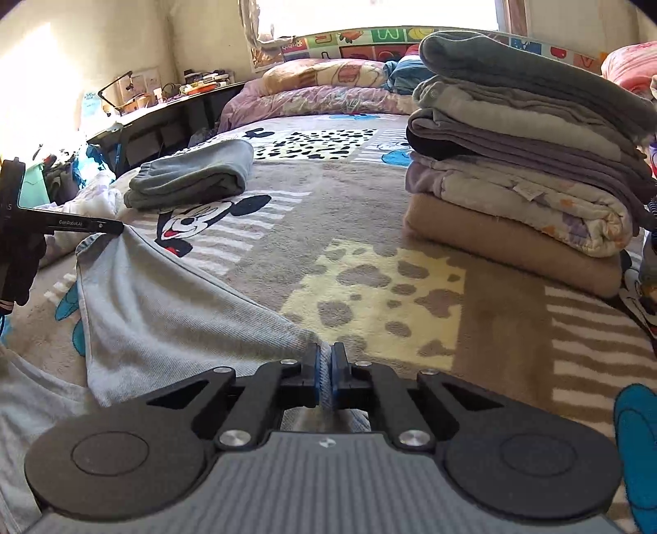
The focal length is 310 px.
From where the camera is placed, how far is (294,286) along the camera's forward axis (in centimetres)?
27.2

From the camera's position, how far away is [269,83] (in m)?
1.190

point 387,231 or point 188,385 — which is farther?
point 387,231

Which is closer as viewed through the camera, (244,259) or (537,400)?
(537,400)

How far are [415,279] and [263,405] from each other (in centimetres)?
21.7

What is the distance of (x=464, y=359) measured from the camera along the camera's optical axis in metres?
0.190

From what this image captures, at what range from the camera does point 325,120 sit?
957 mm

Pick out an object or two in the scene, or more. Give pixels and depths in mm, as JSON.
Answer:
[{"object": "light grey garment", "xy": [172, 316], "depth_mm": 201}, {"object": "bed", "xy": [485, 304], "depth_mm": 226}]

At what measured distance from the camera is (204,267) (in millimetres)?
307

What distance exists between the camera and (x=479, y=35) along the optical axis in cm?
18.0

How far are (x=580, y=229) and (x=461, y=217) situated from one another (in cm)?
12.3

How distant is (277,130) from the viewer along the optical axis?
2.989 ft

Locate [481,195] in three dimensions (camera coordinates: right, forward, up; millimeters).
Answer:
(148, 254, 77)

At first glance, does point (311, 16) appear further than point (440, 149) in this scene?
Yes

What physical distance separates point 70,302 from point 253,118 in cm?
116.8

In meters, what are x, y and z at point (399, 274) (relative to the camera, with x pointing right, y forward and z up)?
(0.067, 0.270, 0.002)

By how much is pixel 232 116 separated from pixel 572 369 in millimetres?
1533

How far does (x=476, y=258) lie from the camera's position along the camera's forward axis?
273 millimetres
